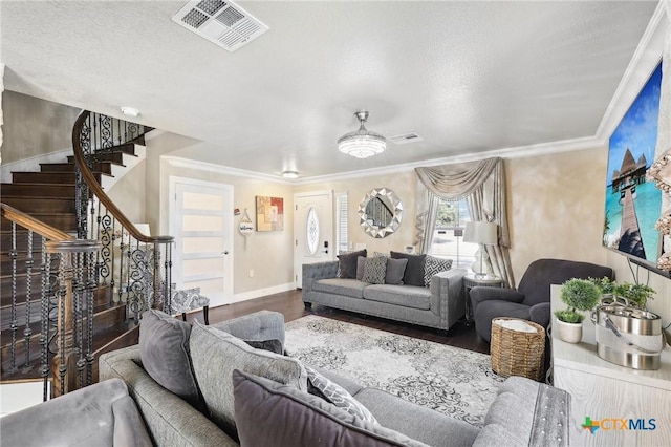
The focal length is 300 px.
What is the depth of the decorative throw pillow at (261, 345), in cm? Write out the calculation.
Edge pixels: (243, 341), (283, 350)
Physical size ≈ 20.6 cm
Apparent size = √((283 − 243)² + (350 − 341)²) = 41 px
Depth = focal length × physical size / apparent size = 300 × 20.6 / 41 = 150.7 cm
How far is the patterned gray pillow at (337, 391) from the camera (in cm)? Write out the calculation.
Edge pixels: (307, 377), (378, 423)
Physical size ≈ 28.6 cm
Apparent size = √((378 − 307)² + (423 − 377)²) = 85 px
Depth = focal length × physical size / apparent size = 300 × 28.6 / 85 = 100.9 cm
